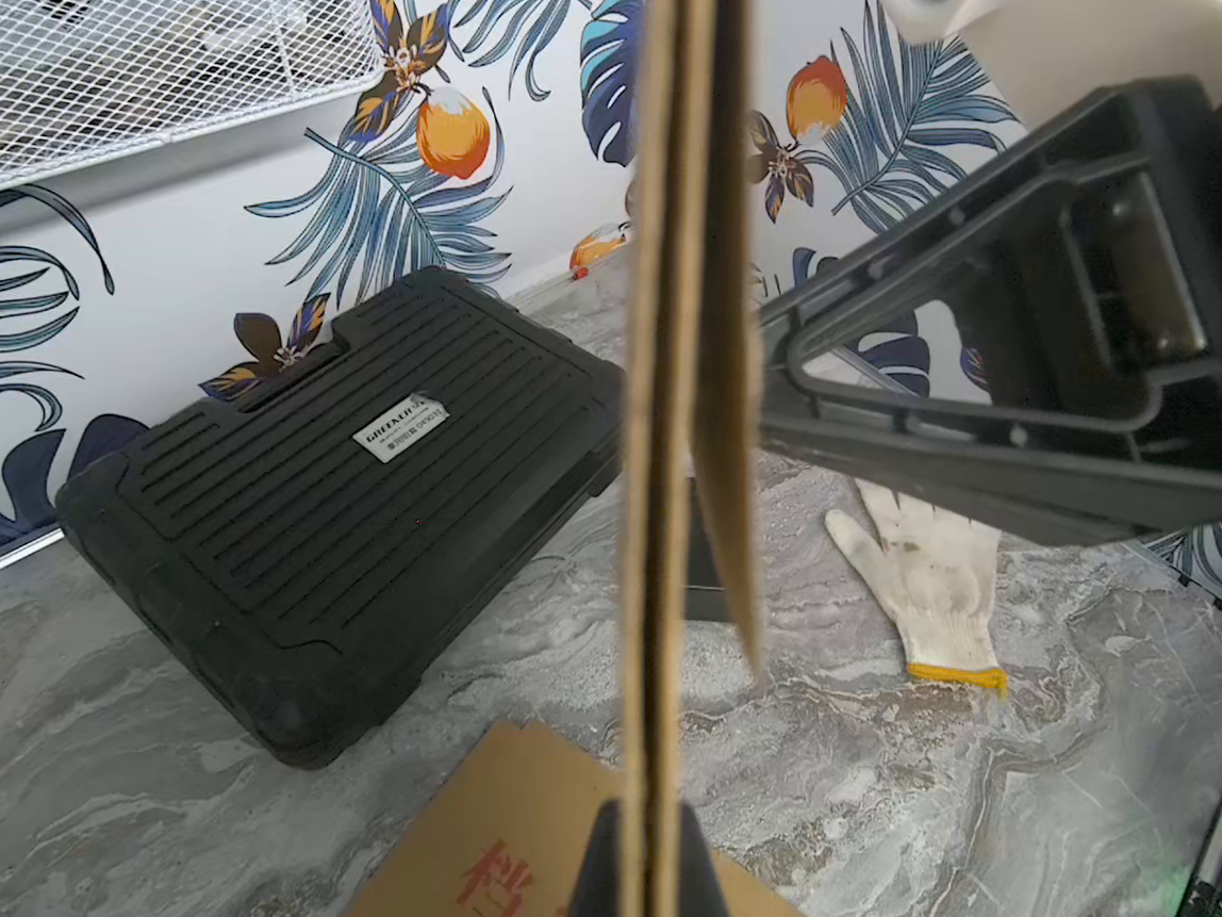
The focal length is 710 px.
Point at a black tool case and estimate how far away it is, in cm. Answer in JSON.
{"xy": [317, 521], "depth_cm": 49.3}
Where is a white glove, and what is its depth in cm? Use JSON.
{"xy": [927, 570], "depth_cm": 59.9}
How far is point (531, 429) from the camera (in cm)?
56.7
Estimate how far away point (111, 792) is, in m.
0.441
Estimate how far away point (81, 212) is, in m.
0.474
